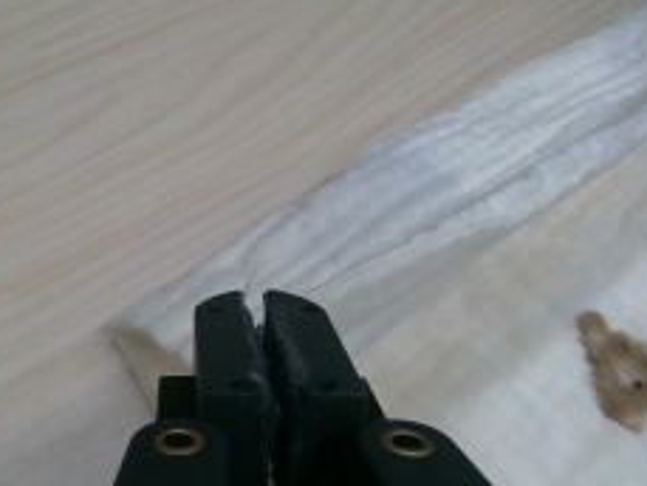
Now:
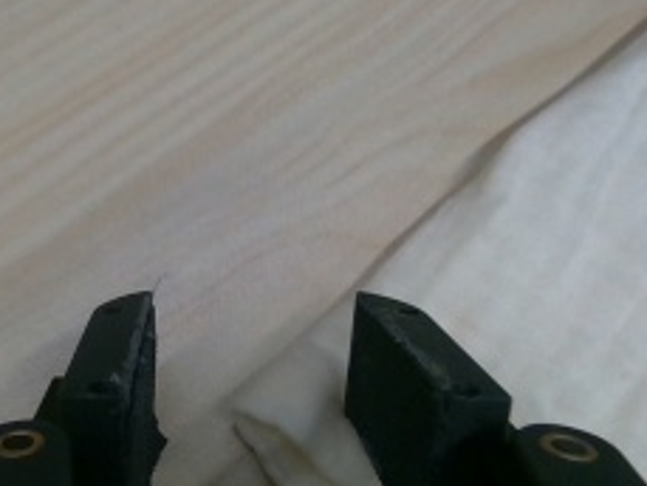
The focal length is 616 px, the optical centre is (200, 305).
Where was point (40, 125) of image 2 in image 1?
[69, 264]
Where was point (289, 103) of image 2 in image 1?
[246, 260]
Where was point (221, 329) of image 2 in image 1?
hidden
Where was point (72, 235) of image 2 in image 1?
[86, 342]
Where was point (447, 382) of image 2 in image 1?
on the gripper
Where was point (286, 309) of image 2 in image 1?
hidden
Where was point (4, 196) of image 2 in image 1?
[40, 311]
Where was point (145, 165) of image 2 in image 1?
[141, 296]
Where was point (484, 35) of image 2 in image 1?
[385, 221]
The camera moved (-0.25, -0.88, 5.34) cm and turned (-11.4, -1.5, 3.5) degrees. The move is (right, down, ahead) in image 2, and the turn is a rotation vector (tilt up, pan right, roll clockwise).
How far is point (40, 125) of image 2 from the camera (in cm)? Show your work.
In image 1: (69, 264)
Lens distortion: small
With the camera's turn undone = (69, 264) rotated by (11.4, 1.5, -3.5) degrees = (76, 146)
Parallax in x = 76 - 40 = 36 px
Pixels from centre = 76 - 200 = -124 px
Depth = (focal length * move right - pixels from centre * move ahead) / parallax = (616 * (-0.25) - (-124) * 5.34) / 36 = (-154 - (-662.16)) / 36 = 508.16 / 36 = 14.1 cm
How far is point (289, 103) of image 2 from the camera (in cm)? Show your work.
In image 1: (246, 260)
Lens distortion: small
With the camera's turn undone = (246, 260) rotated by (11.4, 1.5, -3.5) degrees = (257, 130)
Parallax in x = 257 - 289 = -32 px
Pixels from centre = 257 - 200 = 57 px
Depth = (focal length * move right - pixels from centre * move ahead) / parallax = (616 * (-0.25) - 57 * 5.34) / (-32) = (-154 - 304.38) / (-32) = -458.38 / (-32) = 14.3 cm
